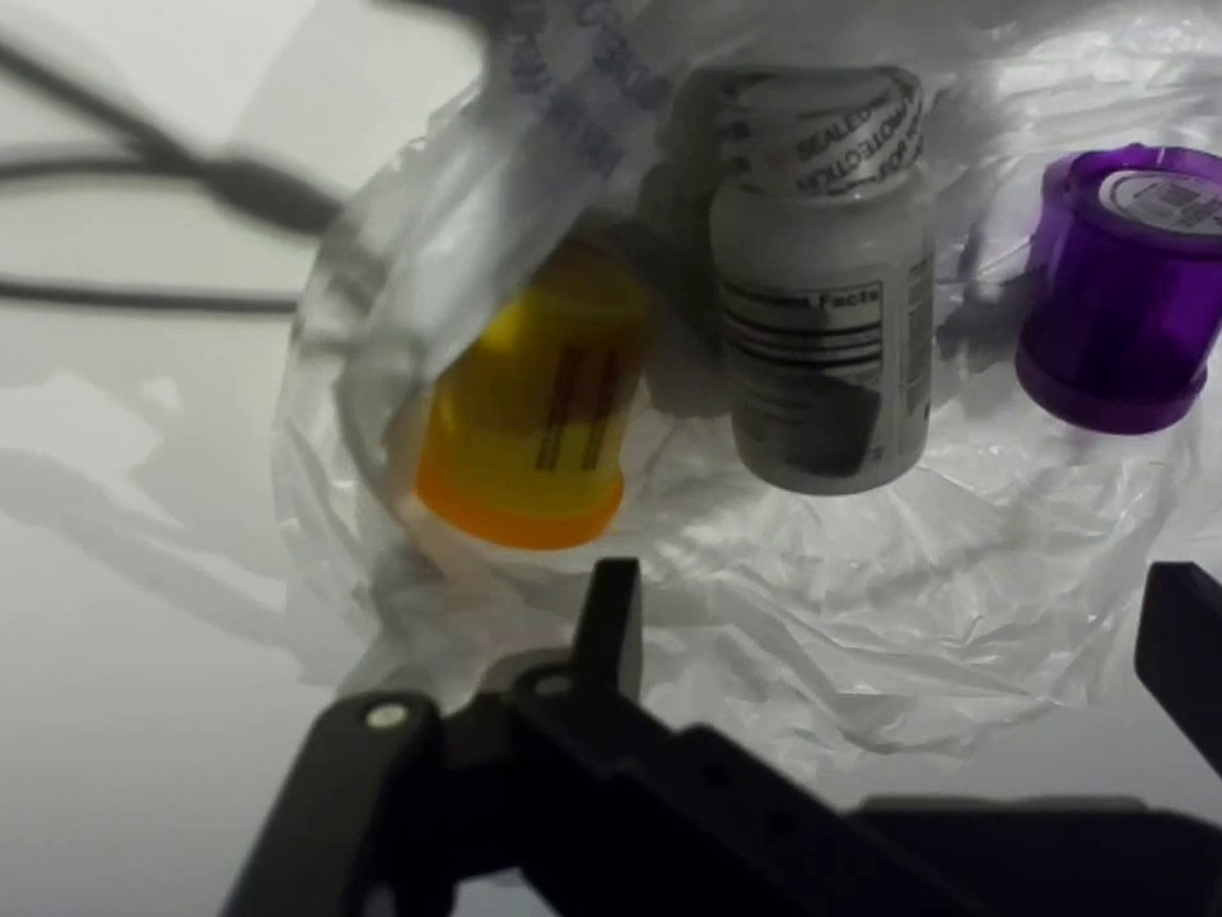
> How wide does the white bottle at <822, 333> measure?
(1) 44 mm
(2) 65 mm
(1) 44 mm
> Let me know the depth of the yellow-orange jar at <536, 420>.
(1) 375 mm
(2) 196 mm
(2) 196 mm
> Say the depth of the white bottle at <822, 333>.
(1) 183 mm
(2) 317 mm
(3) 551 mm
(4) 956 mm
(1) 183 mm
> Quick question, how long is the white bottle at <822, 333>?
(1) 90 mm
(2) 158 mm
(1) 90 mm
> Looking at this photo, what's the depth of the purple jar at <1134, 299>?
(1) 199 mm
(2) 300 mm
(1) 199 mm
